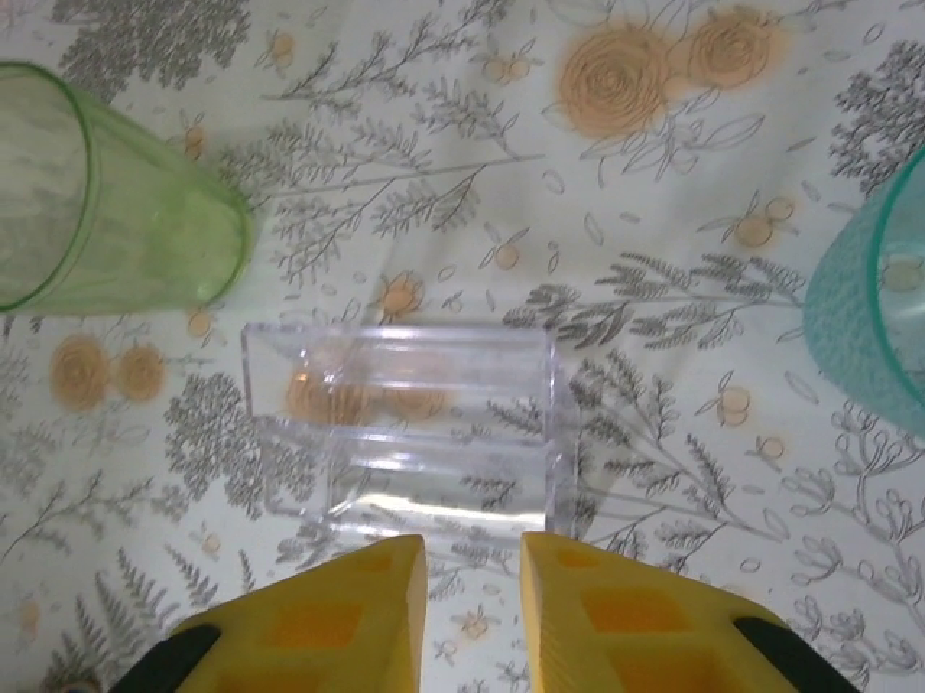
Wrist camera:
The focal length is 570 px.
Quick one: fingertip distance to the translucent green cup at column 117, row 227? 165 mm
